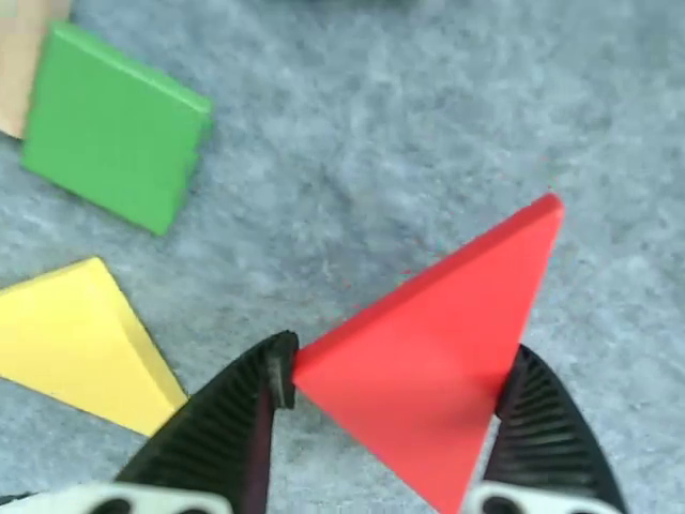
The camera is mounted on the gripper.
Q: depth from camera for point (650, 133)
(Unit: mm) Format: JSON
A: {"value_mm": 108}
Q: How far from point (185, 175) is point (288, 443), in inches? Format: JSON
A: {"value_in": 3.8}
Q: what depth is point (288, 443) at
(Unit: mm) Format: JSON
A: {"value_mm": 159}
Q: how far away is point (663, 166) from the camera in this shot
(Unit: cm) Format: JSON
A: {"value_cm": 11.1}
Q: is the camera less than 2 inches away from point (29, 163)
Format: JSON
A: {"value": false}
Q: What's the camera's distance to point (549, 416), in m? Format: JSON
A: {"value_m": 0.092}
